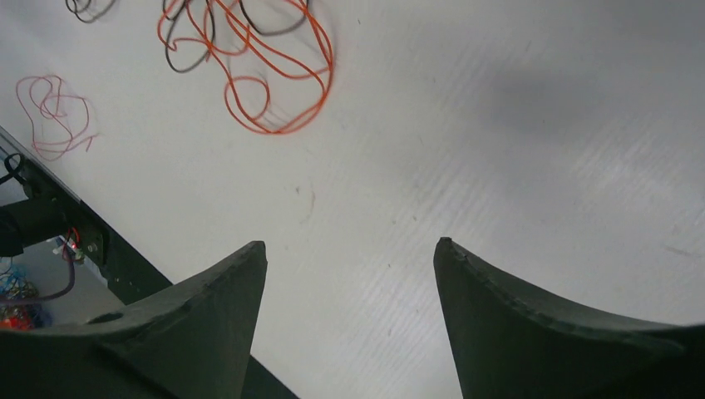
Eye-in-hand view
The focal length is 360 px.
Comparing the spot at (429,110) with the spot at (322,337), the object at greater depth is the spot at (322,337).
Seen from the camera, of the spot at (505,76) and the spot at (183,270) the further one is the spot at (183,270).
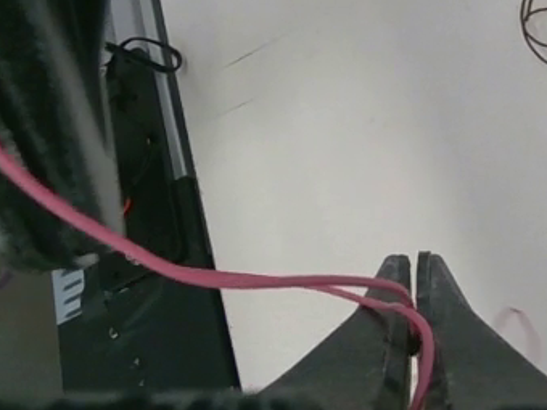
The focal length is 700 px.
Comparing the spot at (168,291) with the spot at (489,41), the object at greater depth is the spot at (168,291).
